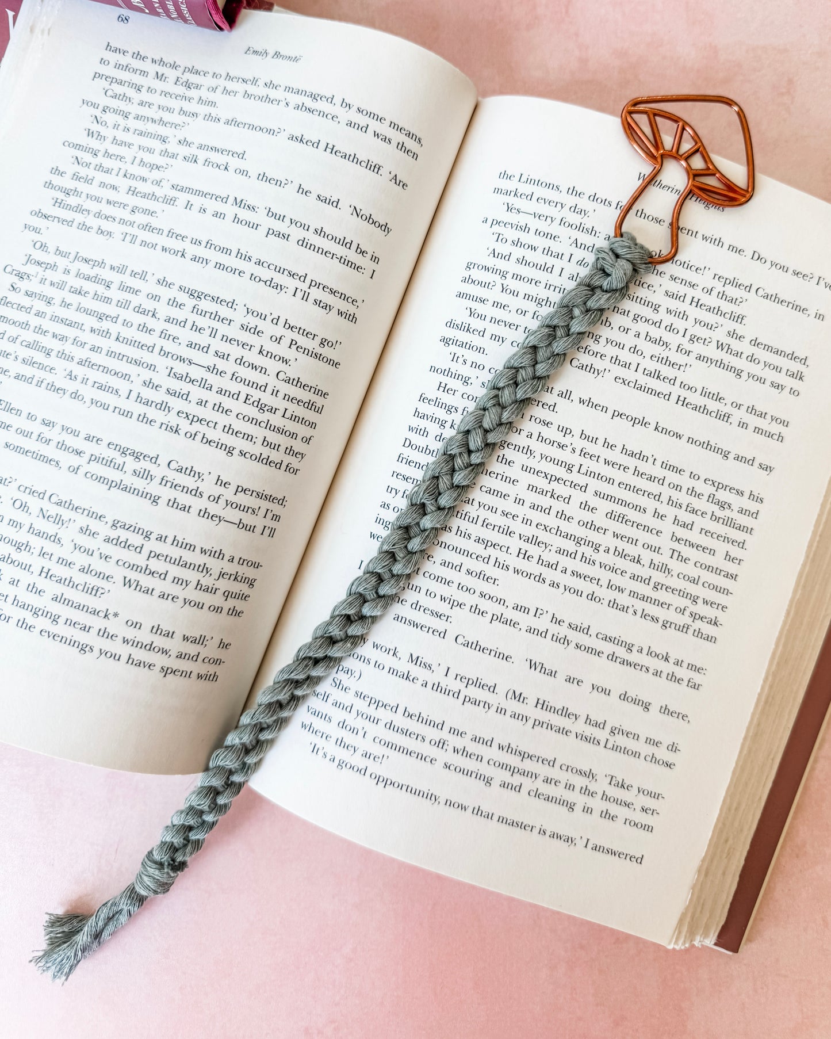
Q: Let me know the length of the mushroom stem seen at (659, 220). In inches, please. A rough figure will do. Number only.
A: 1
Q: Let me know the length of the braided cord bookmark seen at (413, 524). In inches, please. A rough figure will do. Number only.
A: 11
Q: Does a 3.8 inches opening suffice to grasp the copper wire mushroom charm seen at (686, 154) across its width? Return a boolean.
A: True
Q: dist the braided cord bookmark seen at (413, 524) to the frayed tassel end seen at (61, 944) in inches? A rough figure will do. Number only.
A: 6
